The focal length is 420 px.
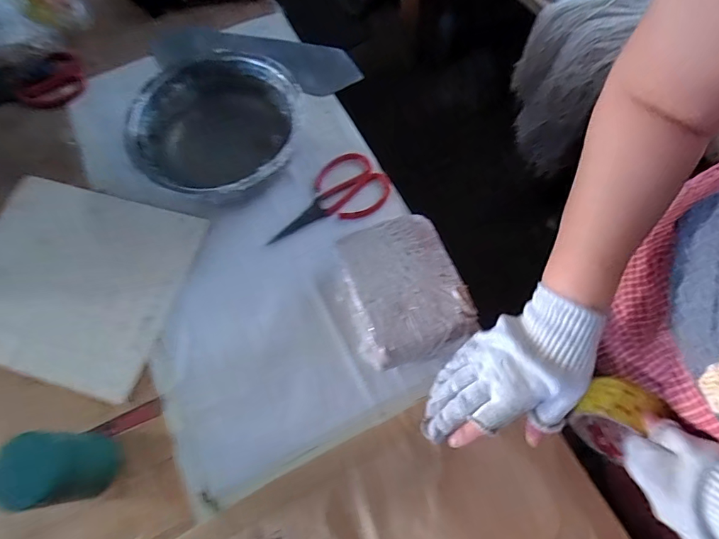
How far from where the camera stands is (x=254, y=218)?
556 mm

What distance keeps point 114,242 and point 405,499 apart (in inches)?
18.77

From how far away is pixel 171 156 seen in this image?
1.823 feet

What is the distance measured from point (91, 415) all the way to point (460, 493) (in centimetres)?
40.8

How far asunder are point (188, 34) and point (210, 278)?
18.36 inches

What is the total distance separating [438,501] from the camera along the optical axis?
40.9cm

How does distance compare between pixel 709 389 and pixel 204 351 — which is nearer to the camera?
pixel 709 389

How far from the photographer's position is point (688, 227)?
352 mm

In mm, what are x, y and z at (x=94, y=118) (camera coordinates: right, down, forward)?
(-409, -233, 649)

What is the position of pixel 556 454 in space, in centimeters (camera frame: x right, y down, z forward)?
(19.0, 17.9, 40.6)

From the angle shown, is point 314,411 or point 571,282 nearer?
point 571,282

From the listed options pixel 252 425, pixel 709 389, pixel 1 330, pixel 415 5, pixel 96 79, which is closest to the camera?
pixel 709 389

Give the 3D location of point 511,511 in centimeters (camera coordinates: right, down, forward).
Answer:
(14.4, 22.9, 39.8)

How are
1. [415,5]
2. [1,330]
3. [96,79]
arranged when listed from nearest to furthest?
[1,330]
[96,79]
[415,5]

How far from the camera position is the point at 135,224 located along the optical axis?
561 mm

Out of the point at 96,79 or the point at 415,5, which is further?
the point at 415,5

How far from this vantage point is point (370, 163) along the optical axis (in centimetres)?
58.7

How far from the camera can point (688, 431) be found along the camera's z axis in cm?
36.0

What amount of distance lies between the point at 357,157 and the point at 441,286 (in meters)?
0.242

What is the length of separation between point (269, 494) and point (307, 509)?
1.62 inches

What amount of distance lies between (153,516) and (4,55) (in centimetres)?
70.9

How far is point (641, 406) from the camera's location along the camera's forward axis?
39.1 cm

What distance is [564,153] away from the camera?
1.028m
